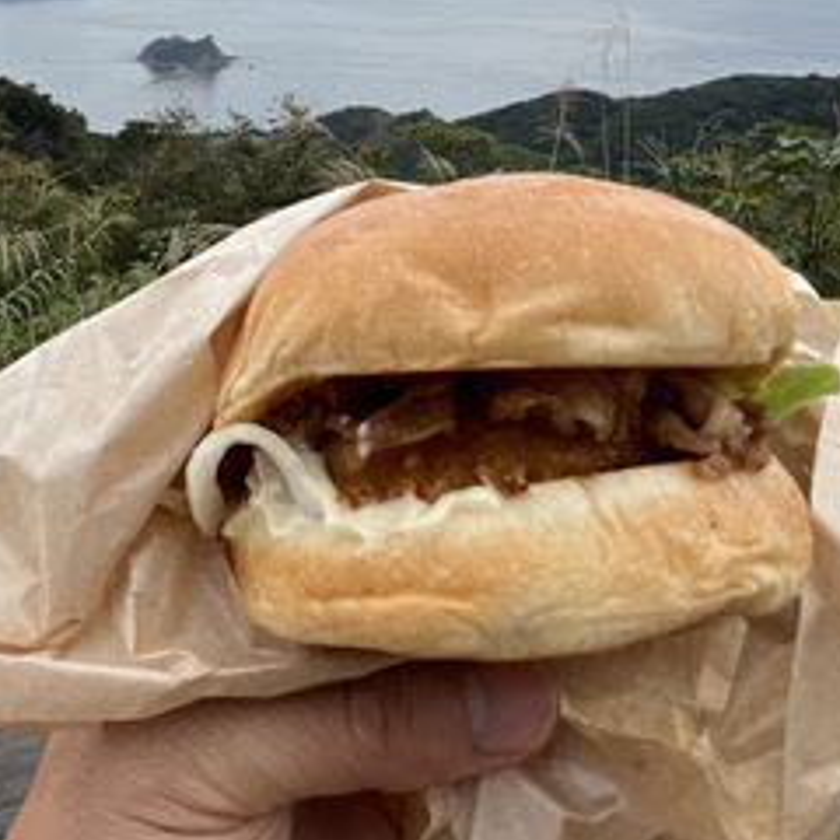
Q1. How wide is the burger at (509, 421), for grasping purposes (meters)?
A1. A gripper closing on the burger at (509, 421) needs an opening of about 0.110 m.

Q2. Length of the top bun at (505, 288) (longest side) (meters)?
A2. Physically, the top bun at (505, 288) is about 0.091 m in length.

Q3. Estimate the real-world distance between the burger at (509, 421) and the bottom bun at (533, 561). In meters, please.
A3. Going straight from the burger at (509, 421) to the bottom bun at (533, 561) covers 0.036 m.

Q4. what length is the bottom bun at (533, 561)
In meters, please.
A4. Along its longest axis, the bottom bun at (533, 561) measures 0.091 m.

